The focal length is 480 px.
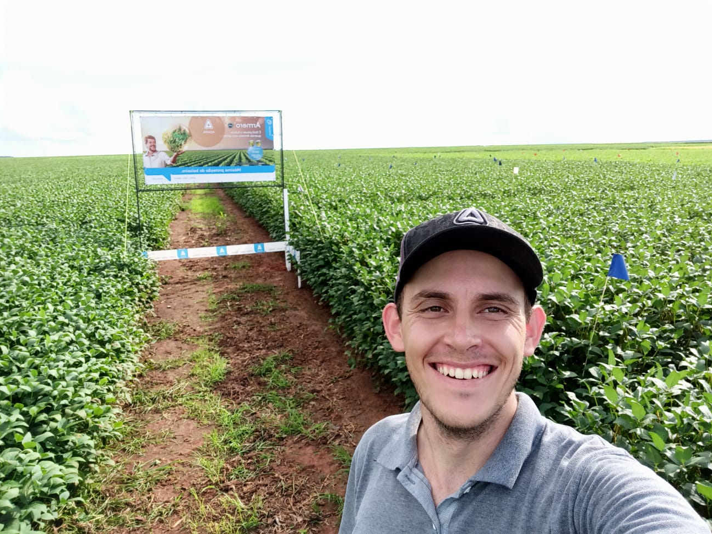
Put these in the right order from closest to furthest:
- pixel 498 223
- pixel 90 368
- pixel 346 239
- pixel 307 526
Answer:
pixel 498 223 < pixel 307 526 < pixel 90 368 < pixel 346 239

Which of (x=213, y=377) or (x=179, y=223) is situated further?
(x=179, y=223)

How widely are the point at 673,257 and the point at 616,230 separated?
5.58 ft

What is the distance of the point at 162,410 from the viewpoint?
5.26 metres

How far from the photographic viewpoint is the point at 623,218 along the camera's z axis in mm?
9128

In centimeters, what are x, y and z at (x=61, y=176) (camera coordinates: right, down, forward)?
(-2320, -714, 3792)

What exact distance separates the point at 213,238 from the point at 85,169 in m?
43.3

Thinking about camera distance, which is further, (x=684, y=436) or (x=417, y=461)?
(x=684, y=436)

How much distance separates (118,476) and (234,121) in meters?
7.40

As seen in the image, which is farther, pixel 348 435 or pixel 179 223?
pixel 179 223

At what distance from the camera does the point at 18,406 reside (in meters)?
3.45

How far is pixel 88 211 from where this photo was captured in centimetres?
1360

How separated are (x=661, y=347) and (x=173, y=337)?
6224 millimetres

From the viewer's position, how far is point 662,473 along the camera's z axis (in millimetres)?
2028

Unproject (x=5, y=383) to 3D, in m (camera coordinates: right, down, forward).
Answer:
(-2.68, 0.89, 3.68)

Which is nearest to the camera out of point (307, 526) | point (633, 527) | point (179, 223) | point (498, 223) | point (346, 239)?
point (633, 527)

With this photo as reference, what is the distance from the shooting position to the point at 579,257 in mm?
5498

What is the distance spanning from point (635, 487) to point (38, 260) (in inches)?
332

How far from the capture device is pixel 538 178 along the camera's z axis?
22.4m

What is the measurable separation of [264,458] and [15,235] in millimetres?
8153

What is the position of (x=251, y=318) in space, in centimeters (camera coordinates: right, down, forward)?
(-172, 85, 794)

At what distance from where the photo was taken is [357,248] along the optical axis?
7023 millimetres

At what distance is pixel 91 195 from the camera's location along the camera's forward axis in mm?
18805
